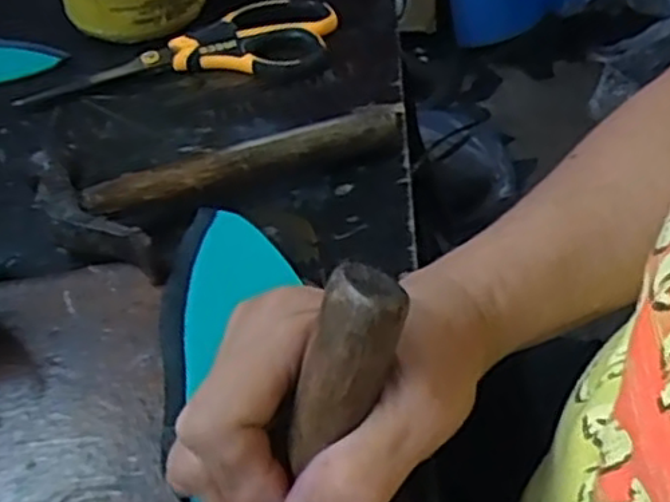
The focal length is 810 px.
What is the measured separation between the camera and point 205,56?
50.7cm

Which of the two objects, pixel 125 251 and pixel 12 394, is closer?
pixel 12 394

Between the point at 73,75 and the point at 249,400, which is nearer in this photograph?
the point at 249,400

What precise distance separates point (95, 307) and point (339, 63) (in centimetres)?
22.8

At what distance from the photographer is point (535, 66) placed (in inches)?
67.53

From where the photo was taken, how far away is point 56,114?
49.1cm

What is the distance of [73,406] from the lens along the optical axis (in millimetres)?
324

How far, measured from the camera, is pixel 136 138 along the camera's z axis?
1.524 feet

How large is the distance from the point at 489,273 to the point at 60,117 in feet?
1.003

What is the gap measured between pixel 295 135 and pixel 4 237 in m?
0.159

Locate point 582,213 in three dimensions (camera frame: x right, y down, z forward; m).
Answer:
(0.096, -0.015, 0.314)

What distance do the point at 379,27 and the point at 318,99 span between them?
0.089 m

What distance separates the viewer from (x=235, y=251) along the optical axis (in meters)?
0.373

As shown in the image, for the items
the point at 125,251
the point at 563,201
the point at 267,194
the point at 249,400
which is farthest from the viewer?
the point at 267,194

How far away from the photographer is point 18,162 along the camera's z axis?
0.460 metres

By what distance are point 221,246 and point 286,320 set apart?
0.448ft

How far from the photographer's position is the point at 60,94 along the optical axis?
0.498 metres

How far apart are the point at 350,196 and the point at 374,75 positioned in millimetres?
106

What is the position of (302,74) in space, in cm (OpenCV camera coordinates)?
(-2.0, -10.9, 49.7)

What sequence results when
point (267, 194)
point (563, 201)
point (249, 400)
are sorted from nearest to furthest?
point (249, 400), point (563, 201), point (267, 194)

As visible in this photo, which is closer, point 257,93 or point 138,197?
point 138,197

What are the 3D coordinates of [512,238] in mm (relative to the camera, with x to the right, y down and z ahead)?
(68, -5, 312)

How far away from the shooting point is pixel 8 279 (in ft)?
1.223
